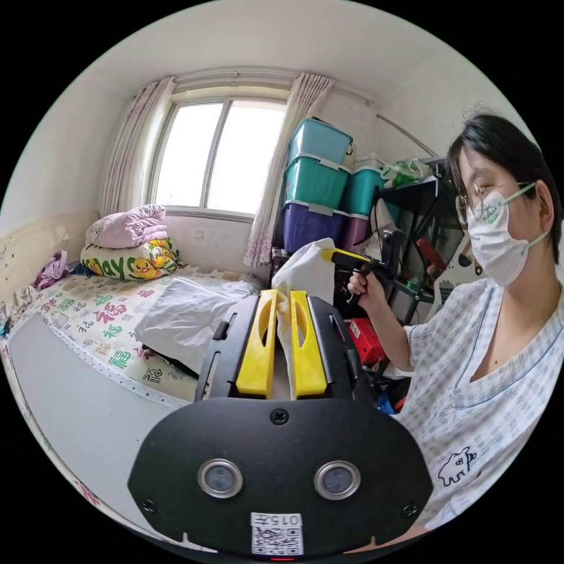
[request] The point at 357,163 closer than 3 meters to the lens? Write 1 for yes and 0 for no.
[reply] 1
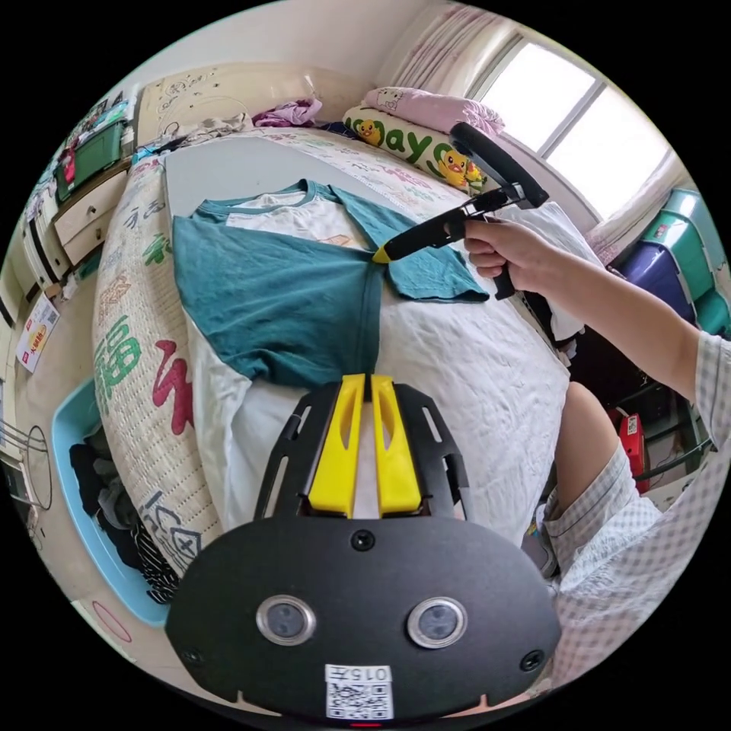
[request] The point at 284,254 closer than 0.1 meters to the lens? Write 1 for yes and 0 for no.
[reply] 0
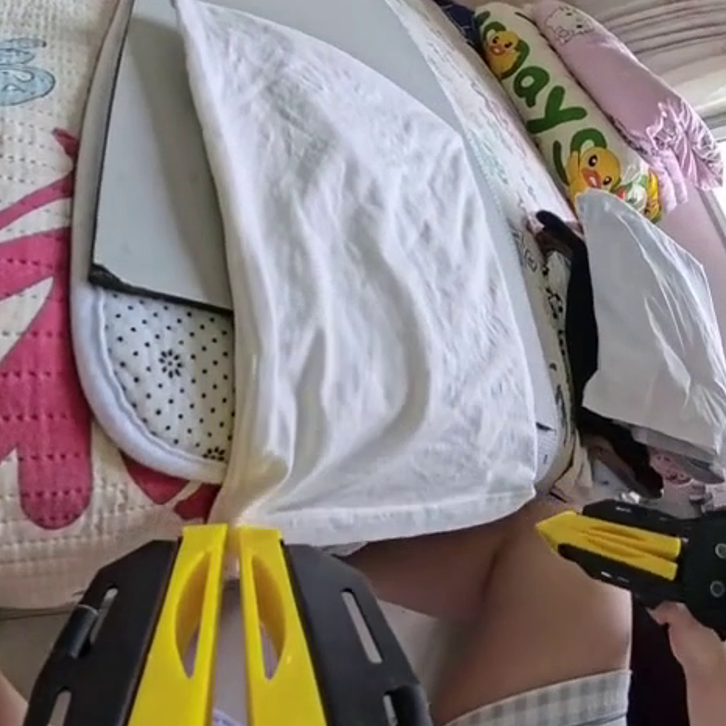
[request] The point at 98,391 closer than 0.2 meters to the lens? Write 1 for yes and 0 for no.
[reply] 1
